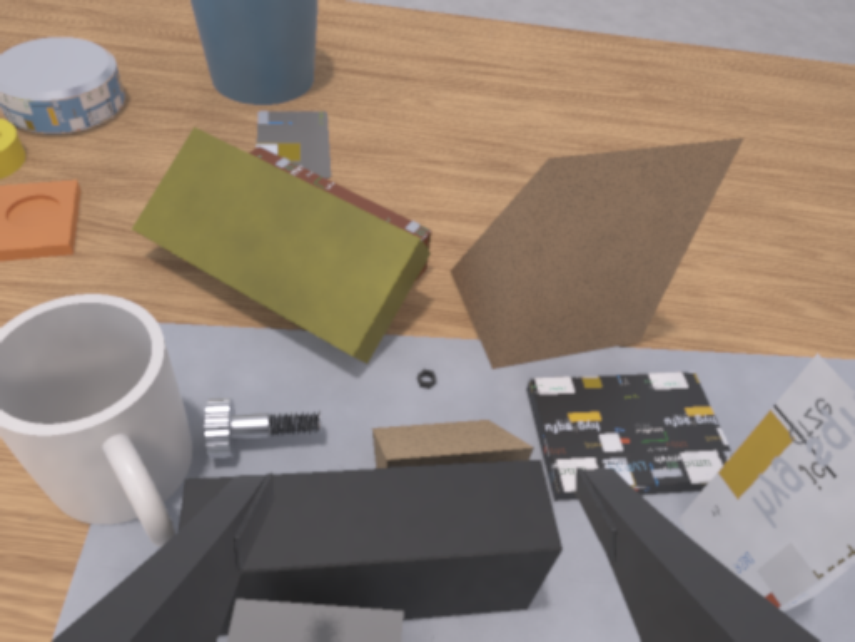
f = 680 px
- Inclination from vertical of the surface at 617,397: 90°
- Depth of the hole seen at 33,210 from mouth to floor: 0.004 m
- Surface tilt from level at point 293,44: 85°
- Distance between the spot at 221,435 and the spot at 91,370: 0.070 m
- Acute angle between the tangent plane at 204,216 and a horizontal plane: 33°
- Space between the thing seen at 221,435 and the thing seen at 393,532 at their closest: 0.041 m
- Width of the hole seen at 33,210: 0.032 m
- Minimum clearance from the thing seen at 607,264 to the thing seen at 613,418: 0.017 m
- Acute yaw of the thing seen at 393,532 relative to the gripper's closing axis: 5°
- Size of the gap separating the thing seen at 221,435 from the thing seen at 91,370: 0.009 m
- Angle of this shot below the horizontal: 49°
